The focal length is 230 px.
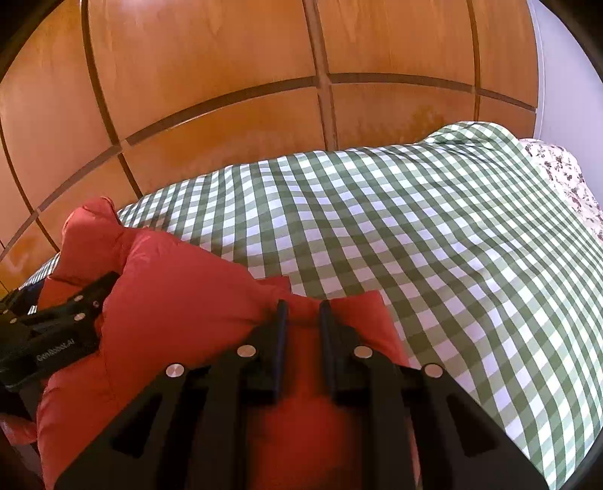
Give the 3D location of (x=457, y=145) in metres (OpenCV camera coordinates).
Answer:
(0.307, -0.207, 0.337)

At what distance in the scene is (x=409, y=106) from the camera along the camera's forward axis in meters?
0.36

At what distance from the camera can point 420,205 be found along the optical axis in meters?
0.25

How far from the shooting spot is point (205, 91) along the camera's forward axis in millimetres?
300

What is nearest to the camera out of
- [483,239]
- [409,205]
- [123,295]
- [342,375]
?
[342,375]

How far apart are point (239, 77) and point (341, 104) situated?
0.19 metres

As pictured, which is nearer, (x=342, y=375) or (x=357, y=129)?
(x=342, y=375)

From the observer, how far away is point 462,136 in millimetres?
330

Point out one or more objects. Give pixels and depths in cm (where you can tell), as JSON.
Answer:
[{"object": "floral cloth", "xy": [565, 177]}, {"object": "pale wall", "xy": [565, 75]}, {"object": "checked cover", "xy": [433, 245], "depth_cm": 20.8}]

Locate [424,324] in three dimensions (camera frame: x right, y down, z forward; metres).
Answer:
(0.094, 0.055, 0.149)

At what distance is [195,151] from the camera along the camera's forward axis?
1.231 feet

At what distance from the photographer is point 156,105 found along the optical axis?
29.0cm

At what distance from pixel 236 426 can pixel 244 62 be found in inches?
16.87

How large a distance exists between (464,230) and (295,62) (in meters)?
0.36

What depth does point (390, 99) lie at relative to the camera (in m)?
0.35

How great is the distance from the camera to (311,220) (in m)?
0.25

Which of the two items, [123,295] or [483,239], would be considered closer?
[123,295]

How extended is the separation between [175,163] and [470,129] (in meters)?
0.58
